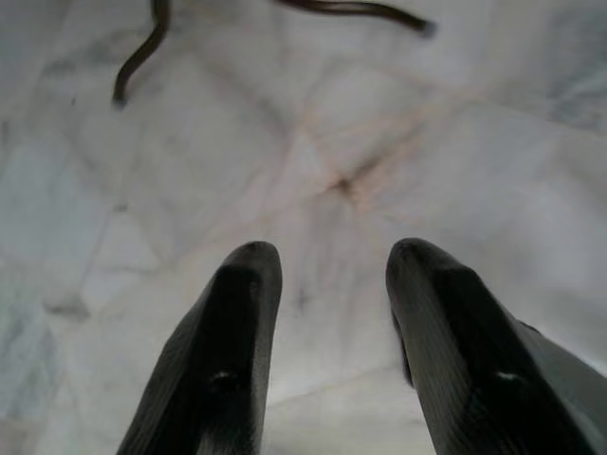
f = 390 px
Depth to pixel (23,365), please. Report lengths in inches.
33.4 inches.
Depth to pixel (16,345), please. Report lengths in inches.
33.7 inches.
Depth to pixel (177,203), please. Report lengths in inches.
31.3 inches.
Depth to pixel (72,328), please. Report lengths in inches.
32.5 inches.
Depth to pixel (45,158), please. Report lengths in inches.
34.3 inches.
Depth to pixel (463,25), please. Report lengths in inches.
29.9 inches.
